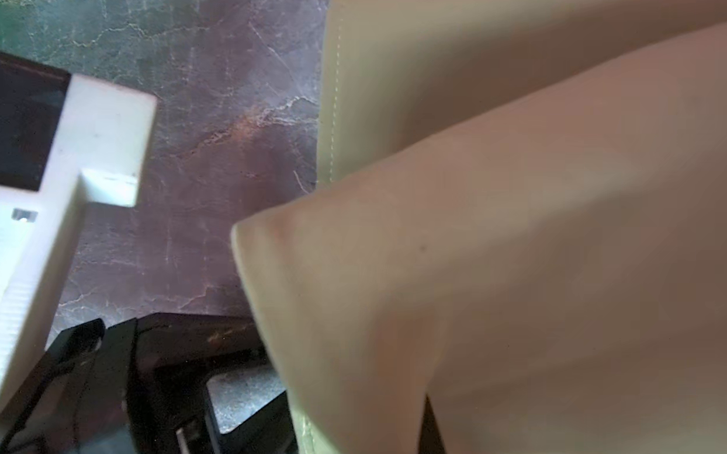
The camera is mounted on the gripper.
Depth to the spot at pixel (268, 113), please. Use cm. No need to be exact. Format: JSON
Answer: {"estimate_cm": 18}
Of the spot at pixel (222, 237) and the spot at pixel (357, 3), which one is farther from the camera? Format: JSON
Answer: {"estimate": "spot at pixel (222, 237)"}
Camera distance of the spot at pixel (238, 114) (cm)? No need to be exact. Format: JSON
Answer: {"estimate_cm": 19}
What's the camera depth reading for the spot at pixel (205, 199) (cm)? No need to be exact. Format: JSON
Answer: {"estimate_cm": 19}
